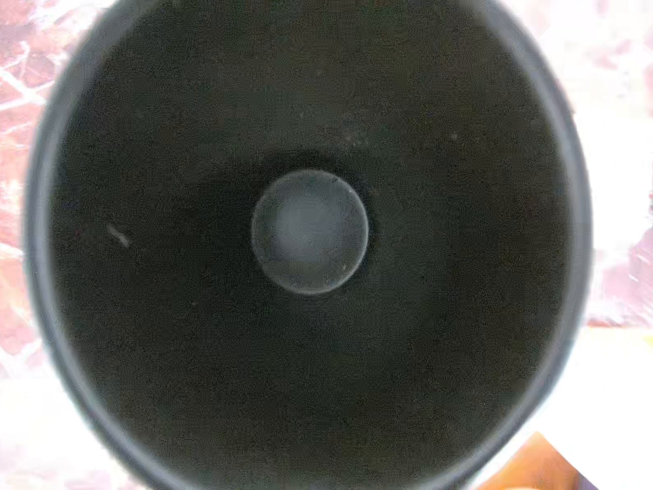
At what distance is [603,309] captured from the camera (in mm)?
244

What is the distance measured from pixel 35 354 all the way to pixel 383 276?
0.899 feet

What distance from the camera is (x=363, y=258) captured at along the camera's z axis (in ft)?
0.458

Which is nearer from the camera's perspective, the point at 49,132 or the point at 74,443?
the point at 49,132

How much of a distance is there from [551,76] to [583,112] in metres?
0.282

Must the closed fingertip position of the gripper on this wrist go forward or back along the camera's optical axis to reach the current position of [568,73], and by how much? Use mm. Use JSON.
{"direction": "forward", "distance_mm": 153}

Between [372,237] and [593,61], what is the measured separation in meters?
0.280

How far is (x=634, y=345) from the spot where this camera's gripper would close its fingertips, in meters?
0.310

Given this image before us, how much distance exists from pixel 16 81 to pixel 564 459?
529 mm

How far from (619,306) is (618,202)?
8.3 centimetres

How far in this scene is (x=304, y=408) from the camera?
68 mm

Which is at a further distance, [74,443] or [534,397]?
[74,443]

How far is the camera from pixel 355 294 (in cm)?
12.3

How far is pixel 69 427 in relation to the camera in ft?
0.680

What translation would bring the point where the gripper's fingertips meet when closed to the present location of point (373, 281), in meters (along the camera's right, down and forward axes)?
(0.025, -0.036, 0.026)

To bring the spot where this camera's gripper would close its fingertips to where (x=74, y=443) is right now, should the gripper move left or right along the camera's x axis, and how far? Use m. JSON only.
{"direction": "left", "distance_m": 0.193}

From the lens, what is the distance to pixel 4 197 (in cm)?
20.2

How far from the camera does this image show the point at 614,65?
0.252 meters

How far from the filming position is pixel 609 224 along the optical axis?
0.244 metres

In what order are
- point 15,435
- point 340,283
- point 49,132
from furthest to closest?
point 15,435 > point 340,283 > point 49,132

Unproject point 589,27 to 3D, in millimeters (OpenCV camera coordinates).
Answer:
(229, -177, 249)

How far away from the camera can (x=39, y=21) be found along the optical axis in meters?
0.205

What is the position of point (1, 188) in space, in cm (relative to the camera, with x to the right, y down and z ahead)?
(-25.2, -4.1, 20.2)

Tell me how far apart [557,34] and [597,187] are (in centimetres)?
12.8

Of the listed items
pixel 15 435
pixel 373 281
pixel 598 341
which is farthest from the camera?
pixel 598 341

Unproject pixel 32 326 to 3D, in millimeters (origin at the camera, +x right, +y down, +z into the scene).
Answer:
(-230, 59, 205)

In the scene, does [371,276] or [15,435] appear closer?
[371,276]
